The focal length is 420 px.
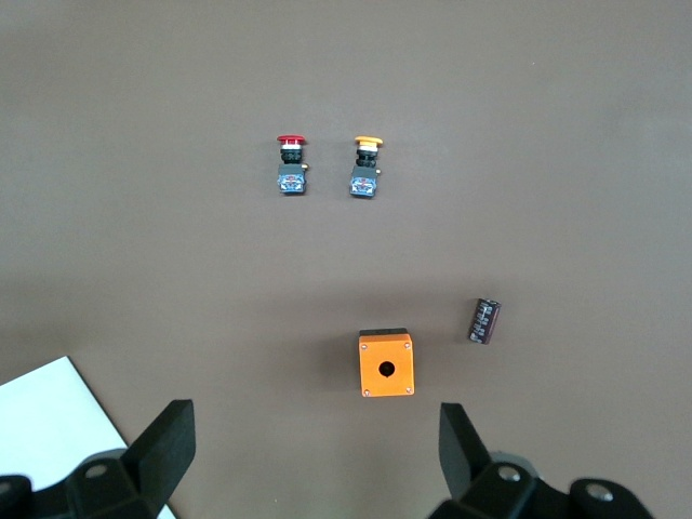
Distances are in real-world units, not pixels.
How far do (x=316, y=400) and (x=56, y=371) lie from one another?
385 mm

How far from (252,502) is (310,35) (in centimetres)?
71.7

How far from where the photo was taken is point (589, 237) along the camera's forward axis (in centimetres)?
60.2

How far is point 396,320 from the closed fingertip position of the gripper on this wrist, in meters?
0.469

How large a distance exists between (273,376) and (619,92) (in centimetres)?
64.5

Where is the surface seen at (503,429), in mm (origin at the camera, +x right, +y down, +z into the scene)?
(238, 260, 642)

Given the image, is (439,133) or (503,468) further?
(439,133)

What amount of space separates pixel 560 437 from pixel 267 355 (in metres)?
0.469

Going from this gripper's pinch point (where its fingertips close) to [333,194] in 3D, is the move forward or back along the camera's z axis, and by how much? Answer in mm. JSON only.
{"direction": "forward", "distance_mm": 441}

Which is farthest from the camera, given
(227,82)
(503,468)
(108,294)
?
(108,294)

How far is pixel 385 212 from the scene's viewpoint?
606mm

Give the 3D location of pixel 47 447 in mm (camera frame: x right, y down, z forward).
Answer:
(-392, 241, 538)

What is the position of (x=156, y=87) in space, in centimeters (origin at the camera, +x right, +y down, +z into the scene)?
(-27.5, -24.9, 59.3)

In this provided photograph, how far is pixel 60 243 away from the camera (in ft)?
2.054

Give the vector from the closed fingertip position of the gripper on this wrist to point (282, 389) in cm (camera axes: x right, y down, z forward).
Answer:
(-9.1, 13.8, 48.0)

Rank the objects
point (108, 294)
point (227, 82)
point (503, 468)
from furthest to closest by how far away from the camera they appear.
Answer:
point (108, 294)
point (227, 82)
point (503, 468)

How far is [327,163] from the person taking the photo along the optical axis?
1.968 ft

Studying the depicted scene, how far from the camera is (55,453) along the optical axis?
0.545 m

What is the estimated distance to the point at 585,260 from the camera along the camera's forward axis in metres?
0.606

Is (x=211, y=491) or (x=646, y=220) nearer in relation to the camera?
(x=646, y=220)

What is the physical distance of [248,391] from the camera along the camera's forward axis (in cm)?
64.6

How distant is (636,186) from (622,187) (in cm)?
2.0

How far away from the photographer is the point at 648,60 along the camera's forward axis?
57.0 cm

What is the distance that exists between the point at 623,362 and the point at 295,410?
0.502m

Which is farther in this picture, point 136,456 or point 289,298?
point 289,298

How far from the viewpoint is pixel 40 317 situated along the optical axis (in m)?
0.641

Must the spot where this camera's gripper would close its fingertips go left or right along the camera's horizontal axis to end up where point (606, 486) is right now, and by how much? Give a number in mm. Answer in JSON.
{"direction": "right", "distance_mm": 71}
